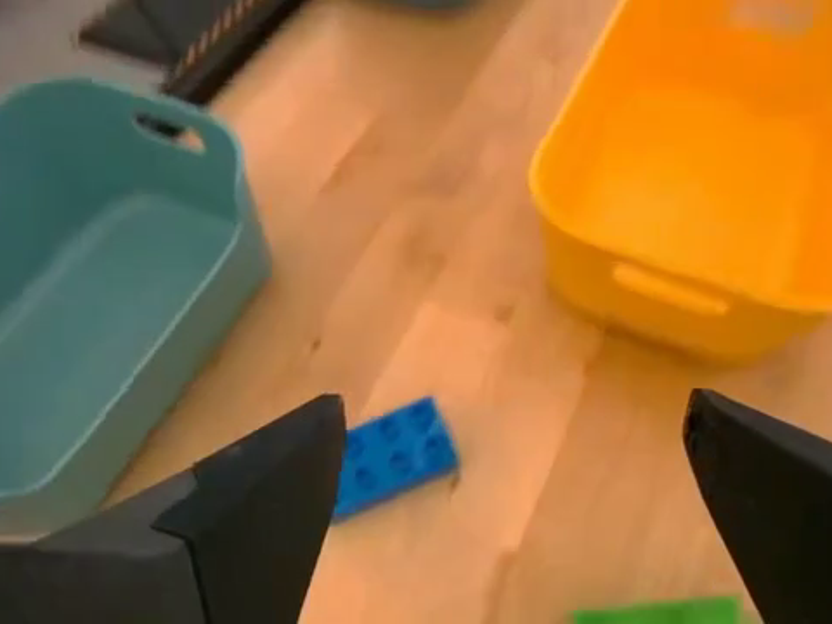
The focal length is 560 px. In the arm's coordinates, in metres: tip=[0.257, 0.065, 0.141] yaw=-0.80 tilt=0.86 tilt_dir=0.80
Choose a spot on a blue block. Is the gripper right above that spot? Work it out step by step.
Blue block: at (403, 453)
Where the gripper would land: (510, 536)
Gap right in the picture ≈ -0.047 m
Gap up in the picture ≈ 0.033 m
Picture right, in the arm's axes = (cos(yaw), sin(yaw)) = (cos(-0.80), sin(-0.80)) = (0.697, -0.717)
Picture up, in the arm's axes = (-sin(yaw), cos(yaw)) = (0.717, 0.697)
Move = gap right * picture right + gap up * picture up = -0.047 * (0.697, -0.717) + 0.033 * (0.717, 0.697) = (-0.009, 0.057) m
New position = tip + move = (0.257, 0.065) + (-0.009, 0.057) = (0.248, 0.122) m
Distance to move = sqrt((-0.009)^2 + 0.057^2) = 0.058 m
Lined up (within 0.02 m)? 0.058 >= 0.02, so no
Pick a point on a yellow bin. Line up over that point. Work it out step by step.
Yellow bin: at (702, 163)
Where the gripper would land: (510, 536)
Gap right in the picture ≈ 0.119 m
Gap up in the picture ≈ 0.200 m
Picture right, in the arm's axes = (cos(yaw), sin(yaw)) = (cos(-0.80), sin(-0.80)) = (0.697, -0.717)
Picture up, in the arm's axes = (-sin(yaw), cos(yaw)) = (0.717, 0.697)
Move = gap right * picture right + gap up * picture up = 0.119 * (0.697, -0.717) + 0.200 * (0.717, 0.697) = (0.226, 0.054) m
New position = tip + move = (0.257, 0.065) + (0.226, 0.054) = (0.483, 0.119) m
Distance to move = sqrt(0.226^2 + 0.054^2) = 0.232 m
Lined up already (within 0.02 m)? 0.232 >= 0.02, so no
